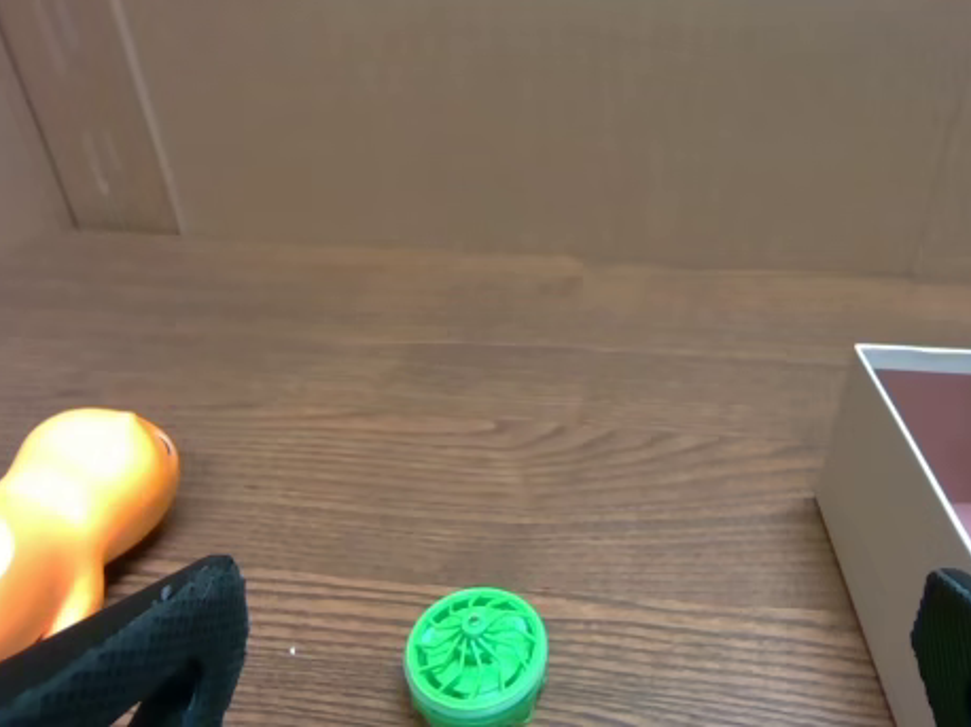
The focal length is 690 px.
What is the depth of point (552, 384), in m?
0.44
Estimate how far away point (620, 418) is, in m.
0.41
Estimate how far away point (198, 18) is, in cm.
53.0
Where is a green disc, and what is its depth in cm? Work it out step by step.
Location: (478, 651)
Endpoints: (405, 657), (545, 657)
Apparent size = 545 − 405 = 140 px
True size ≈ 4.9 cm
Depth = focal length × true size / apparent size = 690 × 4.9 / 140 = 24.2 cm
